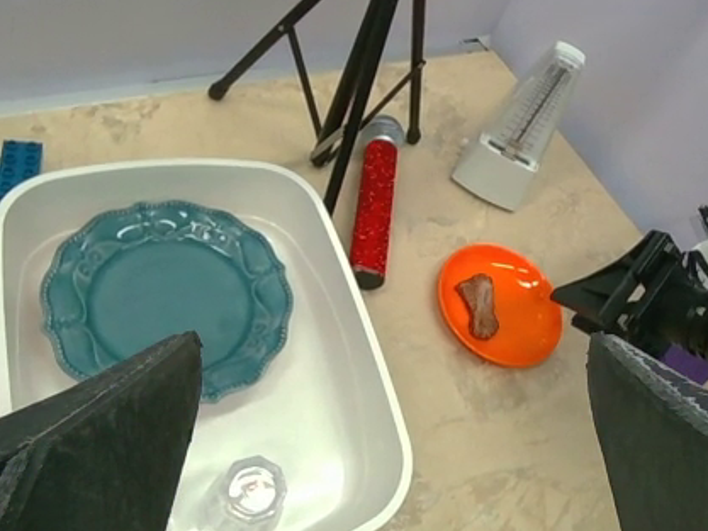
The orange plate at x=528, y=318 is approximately fifteen centimetres in width.
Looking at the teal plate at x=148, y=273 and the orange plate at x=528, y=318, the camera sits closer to the teal plate.
